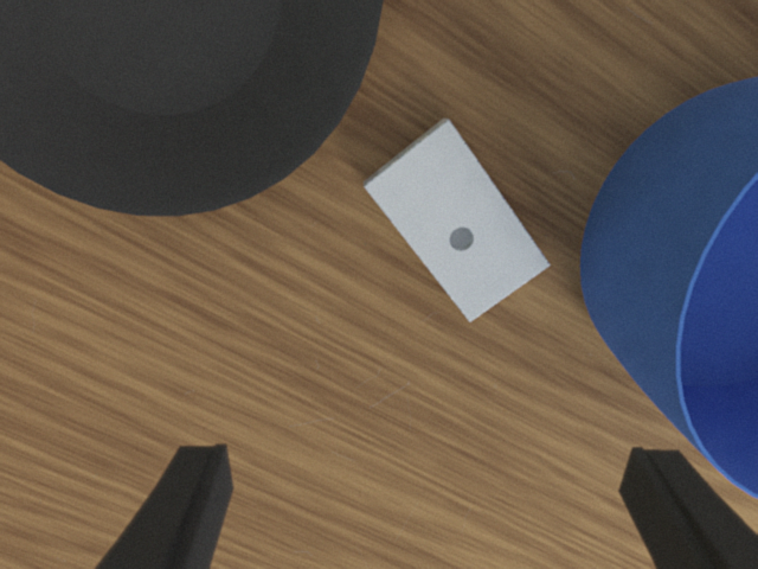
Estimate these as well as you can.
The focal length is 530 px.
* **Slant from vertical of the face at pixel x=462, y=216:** 90 degrees
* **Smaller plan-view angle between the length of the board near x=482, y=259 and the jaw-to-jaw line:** 52 degrees
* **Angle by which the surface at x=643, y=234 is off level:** 88 degrees
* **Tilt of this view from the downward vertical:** 19 degrees
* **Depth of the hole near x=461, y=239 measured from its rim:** 0.2 in
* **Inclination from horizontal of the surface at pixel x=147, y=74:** 0 degrees
